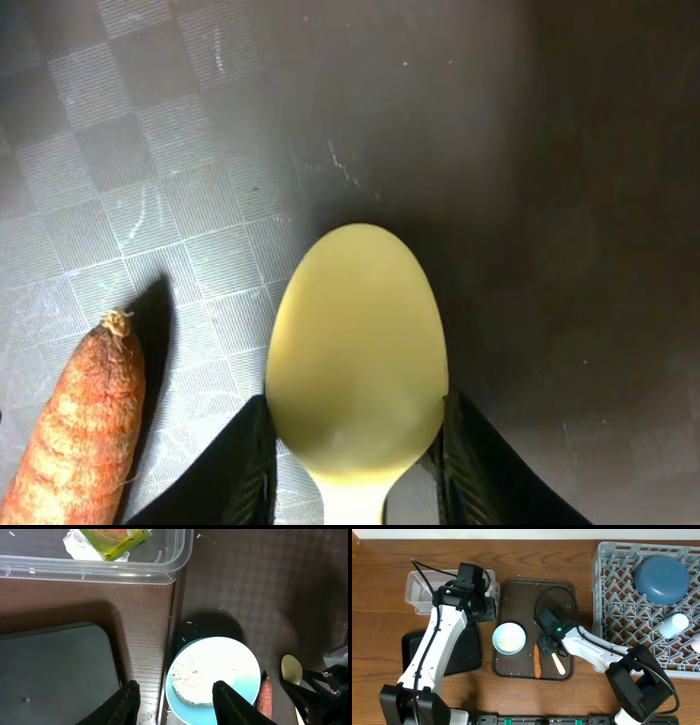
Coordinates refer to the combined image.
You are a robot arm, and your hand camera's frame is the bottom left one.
- How much extra depth does the spot at pixel (138, 588) have over the shiny wrapper near (111, 539)?
- 5.5 centimetres.
- What depth does the camera see the spot at pixel (257, 584) at?
- 24.9 centimetres.
- Please give distance of the spot at pixel (322, 631) from the shiny wrapper near (111, 539).
- 32.5 centimetres.
- How far does the camera sit from the spot at pixel (119, 699)?
- 7.0 centimetres.
- What's the distance to the spot at pixel (301, 551) from the camera position?
- 25.0 centimetres.
- In this picture, how far from the camera is the spot at pixel (322, 631)?
- 27.5 centimetres.
- how far away is the spot at pixel (34, 705) from the camera in this shot
- 23.5 centimetres.
